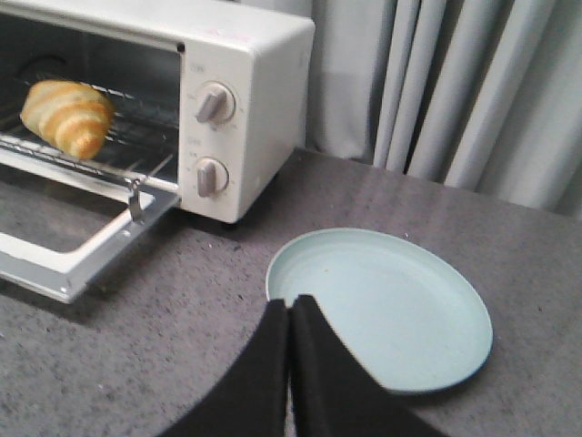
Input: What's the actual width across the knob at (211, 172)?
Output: The real width of the knob at (211, 172) is roughly 2.9 centimeters.
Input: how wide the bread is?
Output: Side to side, the width of the bread is about 8.9 centimeters.
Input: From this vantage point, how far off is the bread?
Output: The distance from the camera to the bread is 43.4 centimeters.
